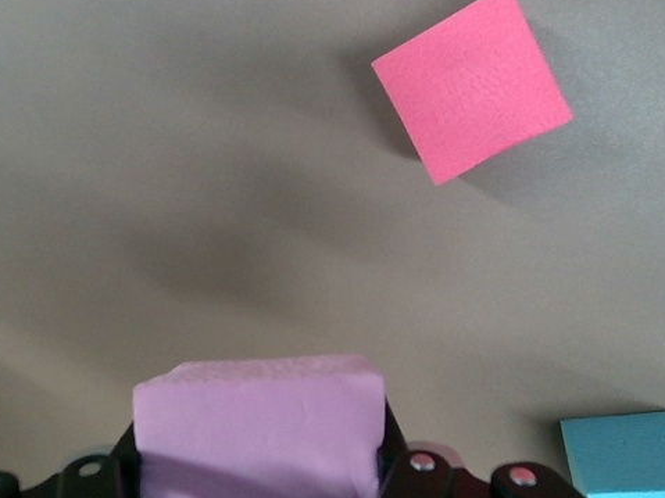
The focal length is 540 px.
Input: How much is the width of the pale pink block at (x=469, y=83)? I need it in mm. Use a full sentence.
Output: A gripper closing on the pale pink block at (x=469, y=83) needs an opening of about 58 mm.
